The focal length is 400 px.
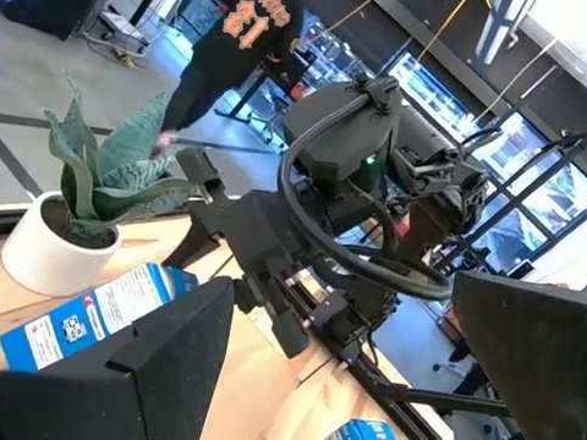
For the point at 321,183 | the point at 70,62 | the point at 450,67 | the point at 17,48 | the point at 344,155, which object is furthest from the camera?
the point at 450,67

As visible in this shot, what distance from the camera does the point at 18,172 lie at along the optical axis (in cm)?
185.8

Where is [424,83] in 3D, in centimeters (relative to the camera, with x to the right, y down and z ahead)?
(138.6, -143.5, 413.0)

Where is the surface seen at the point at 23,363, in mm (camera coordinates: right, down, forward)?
(-191, 102, 283)

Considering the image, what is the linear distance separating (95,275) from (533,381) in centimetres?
47.8

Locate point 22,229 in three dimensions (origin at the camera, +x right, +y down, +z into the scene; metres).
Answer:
(-0.281, 0.010, 0.417)

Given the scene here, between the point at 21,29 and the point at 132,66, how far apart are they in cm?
112.0

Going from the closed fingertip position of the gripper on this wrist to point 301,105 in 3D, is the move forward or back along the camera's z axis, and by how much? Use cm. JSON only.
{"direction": "forward", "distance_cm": 15.0}

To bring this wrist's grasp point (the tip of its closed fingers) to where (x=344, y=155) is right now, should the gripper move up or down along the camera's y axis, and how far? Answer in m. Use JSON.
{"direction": "up", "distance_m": 0.060}

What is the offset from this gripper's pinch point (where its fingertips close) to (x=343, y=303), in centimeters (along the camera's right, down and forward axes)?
(8.4, 14.5, 66.7)

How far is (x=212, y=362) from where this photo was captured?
90mm

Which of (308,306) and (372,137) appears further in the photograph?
(308,306)

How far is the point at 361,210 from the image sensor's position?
305mm

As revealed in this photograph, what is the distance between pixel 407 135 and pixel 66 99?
2.914 m

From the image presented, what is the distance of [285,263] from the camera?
10.15 inches

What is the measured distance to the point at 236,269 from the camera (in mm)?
749

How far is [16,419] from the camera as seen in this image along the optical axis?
0.129 ft

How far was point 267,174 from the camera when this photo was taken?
4.245 meters

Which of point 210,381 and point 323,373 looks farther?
point 323,373

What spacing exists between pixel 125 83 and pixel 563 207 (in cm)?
433.8

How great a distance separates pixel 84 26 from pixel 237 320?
3909 mm

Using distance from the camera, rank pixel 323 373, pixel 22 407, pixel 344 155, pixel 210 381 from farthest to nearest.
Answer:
pixel 323 373, pixel 344 155, pixel 210 381, pixel 22 407

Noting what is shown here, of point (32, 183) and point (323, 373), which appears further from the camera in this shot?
point (32, 183)

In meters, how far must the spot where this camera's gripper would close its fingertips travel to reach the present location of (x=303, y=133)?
0.156

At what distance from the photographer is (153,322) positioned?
7.8cm

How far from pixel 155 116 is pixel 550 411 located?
467 mm

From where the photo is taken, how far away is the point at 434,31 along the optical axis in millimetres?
4060
